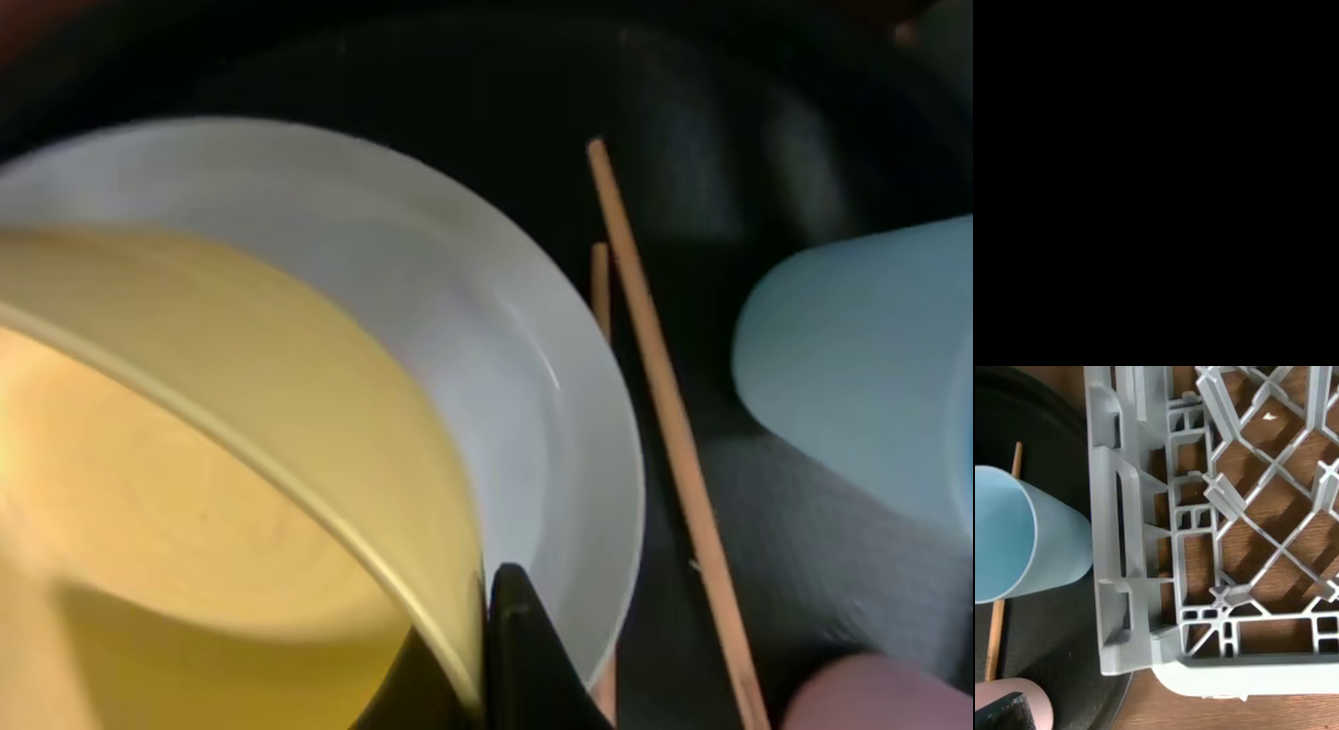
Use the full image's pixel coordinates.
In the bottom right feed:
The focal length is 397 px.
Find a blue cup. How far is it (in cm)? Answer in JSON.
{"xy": [1002, 535], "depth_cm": 27.0}
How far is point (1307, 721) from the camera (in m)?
0.268
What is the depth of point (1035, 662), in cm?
30.8
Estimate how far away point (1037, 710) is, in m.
0.287
